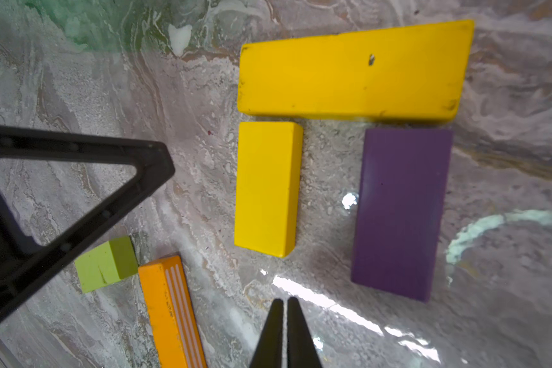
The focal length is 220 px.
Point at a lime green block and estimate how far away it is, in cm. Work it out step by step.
Position in the image: (106, 264)
Edges: (99, 245), (113, 283)
Span in the image = √((113 − 99)² + (283 − 245)²) = 40 px
Physical span ≈ 3.0 cm
Distance from the camera = focal length × physical span ÷ span in the image = 220 × 3.0 ÷ 40 = 16.5 cm
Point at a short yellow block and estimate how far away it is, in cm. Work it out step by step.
Position in the image: (267, 186)
Edges: (263, 253), (271, 122)
Span in the image = √((271 − 263)² + (253 − 122)²) = 131 px
Physical span ≈ 6.0 cm
Distance from the camera = focal length × physical span ÷ span in the image = 220 × 6.0 ÷ 131 = 10.1 cm
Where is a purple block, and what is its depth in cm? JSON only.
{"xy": [401, 213], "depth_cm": 8.2}
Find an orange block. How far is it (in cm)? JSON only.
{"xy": [171, 319], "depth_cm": 14.2}
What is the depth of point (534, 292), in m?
0.080
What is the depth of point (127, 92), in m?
0.163
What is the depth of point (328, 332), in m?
0.114
